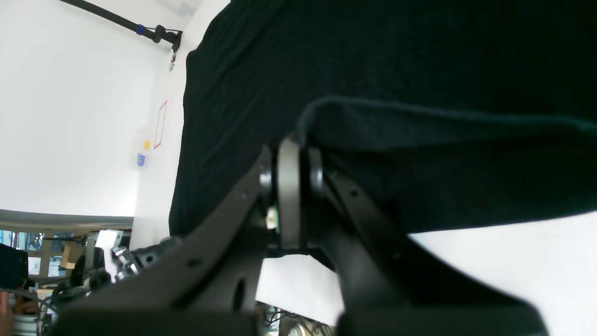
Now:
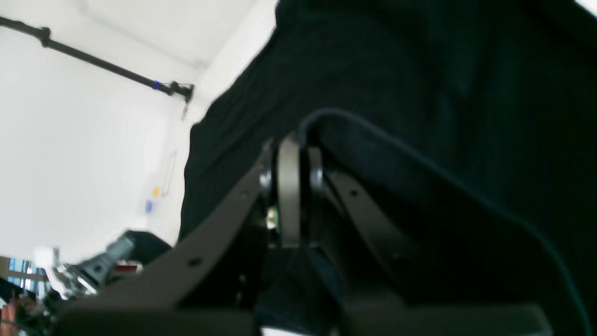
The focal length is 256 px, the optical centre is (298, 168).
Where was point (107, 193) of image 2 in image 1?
[96, 147]
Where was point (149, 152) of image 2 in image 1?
[137, 106]
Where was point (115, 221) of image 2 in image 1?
[108, 176]
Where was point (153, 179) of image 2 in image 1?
[143, 133]
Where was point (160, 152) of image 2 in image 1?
[149, 105]
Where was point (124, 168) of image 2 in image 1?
[113, 121]
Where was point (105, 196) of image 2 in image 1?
[95, 150]
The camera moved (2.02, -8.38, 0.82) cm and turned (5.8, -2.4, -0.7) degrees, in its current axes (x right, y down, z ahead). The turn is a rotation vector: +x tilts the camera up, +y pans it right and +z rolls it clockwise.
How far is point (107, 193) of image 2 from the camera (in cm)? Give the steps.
Same point in image 1: (96, 147)
Lens distortion: small
Corrected for the turn = (96, 147) rotated by (-5.8, 2.4, 0.7) degrees = (114, 171)
Parallax in y = 171 - 193 = -22 px
Pixels from centre = 171 - 168 = 3 px
Depth = (focal length · move down - pixels from centre · move ahead) / parallax = (256 · (-8.38) - 3 · 0.82) / (-22) = (-2145.28 - 2.46) / (-22) = -2147.74 / (-22) = 97.6 cm
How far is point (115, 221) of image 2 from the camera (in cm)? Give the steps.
Same point in image 1: (108, 176)
Lens distortion: small
Corrected for the turn = (108, 176) rotated by (-5.8, 2.4, 0.7) degrees = (123, 199)
Parallax in y = 199 - 221 = -22 px
Pixels from centre = 199 - 168 = 31 px
Depth = (focal length · move down - pixels from centre · move ahead) / parallax = (256 · (-8.38) - 31 · 0.82) / (-22) = (-2145.28 - 25.42) / (-22) = -2170.7 / (-22) = 98.7 cm
